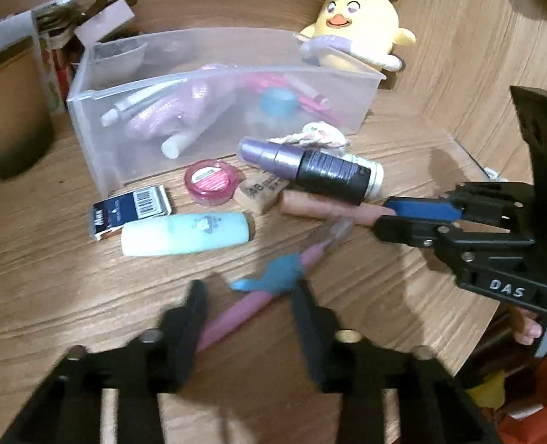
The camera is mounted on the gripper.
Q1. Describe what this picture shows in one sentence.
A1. Black robotic grippers reach over a wooden table scattered with small tubes and cosmetic-like items, with a clear plastic bin and a yellow plush toy behind them.

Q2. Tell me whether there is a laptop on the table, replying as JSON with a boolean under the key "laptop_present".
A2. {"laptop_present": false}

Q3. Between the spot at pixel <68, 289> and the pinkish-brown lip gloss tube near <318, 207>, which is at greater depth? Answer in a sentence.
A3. The pinkish-brown lip gloss tube near <318, 207> is more distant.

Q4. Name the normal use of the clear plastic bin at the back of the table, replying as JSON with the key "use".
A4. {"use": "storing and organizing small items"}

